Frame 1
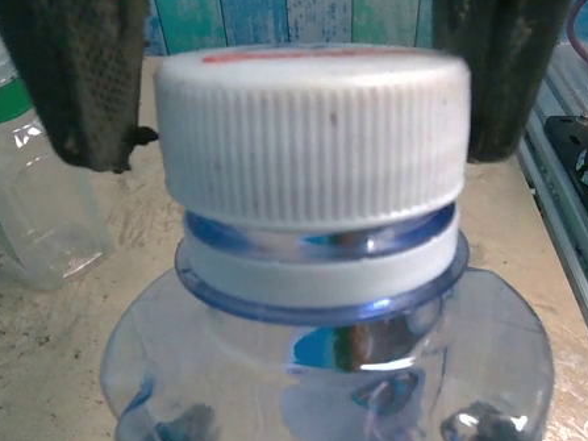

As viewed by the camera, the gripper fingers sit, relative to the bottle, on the right.
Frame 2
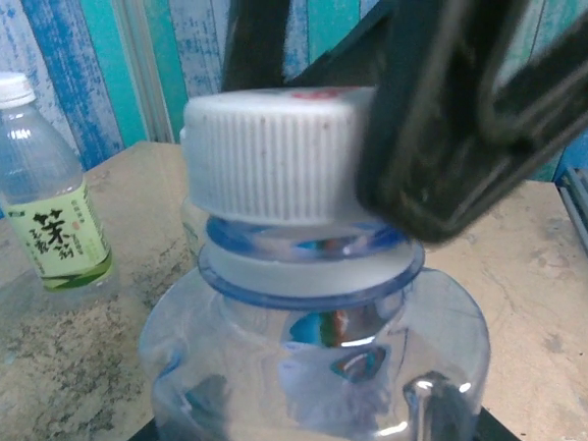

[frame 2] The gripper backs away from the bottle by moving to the right.
